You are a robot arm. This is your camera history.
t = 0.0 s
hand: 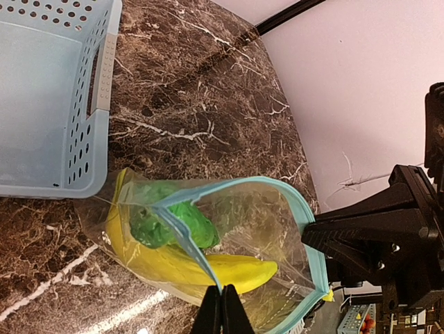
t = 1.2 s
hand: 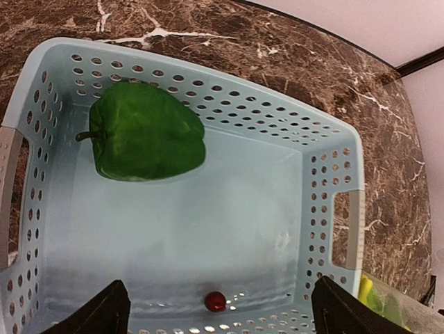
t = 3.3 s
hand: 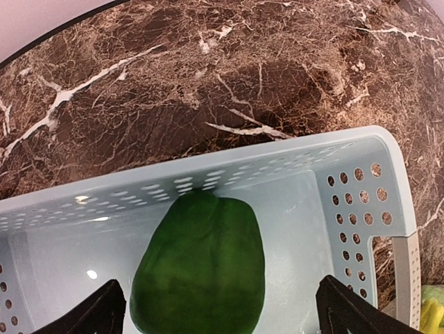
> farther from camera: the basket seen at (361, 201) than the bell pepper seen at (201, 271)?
yes
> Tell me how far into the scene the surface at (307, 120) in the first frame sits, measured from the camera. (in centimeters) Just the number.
71.9
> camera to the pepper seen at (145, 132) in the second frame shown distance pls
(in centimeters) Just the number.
14.5
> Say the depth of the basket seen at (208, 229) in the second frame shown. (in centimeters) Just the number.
22.0
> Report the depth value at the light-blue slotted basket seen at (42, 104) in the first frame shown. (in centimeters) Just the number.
18.9
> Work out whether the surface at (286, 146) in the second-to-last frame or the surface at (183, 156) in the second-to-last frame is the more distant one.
surface at (286, 146) in the second-to-last frame
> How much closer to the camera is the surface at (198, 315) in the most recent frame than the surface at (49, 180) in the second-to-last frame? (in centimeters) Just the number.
7.1
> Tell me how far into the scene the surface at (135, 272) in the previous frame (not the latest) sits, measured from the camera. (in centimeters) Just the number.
18.5
